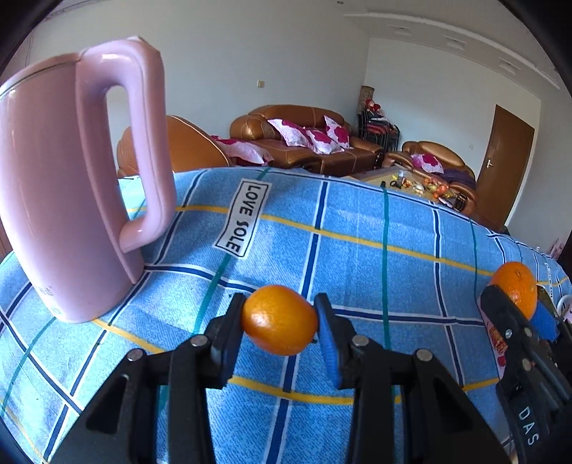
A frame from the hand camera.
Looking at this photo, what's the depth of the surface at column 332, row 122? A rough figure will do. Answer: approx. 260 cm
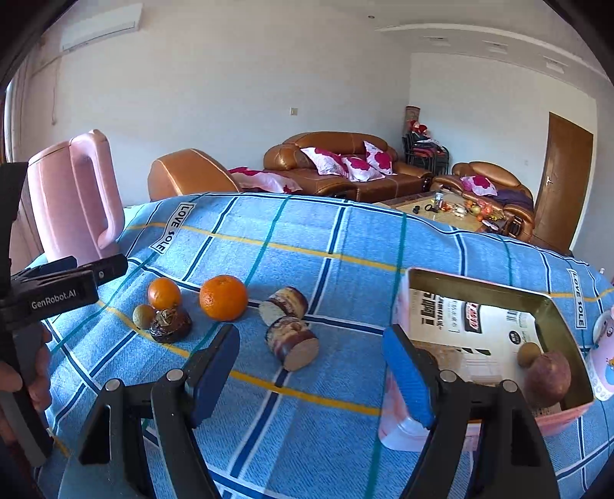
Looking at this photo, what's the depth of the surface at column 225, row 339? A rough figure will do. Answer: approx. 9 cm
